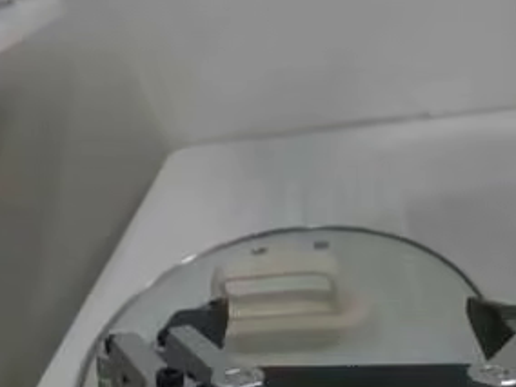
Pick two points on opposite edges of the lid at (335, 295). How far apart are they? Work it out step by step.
Actual span ≈ 27.3 cm
Endpoints: (129, 300), (478, 293)
Span in pixels = sqrt((478 - 129)^2 + (300 - 293)^2) = 349 px
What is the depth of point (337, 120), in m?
0.74
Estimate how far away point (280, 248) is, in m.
0.51
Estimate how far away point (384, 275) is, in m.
0.46
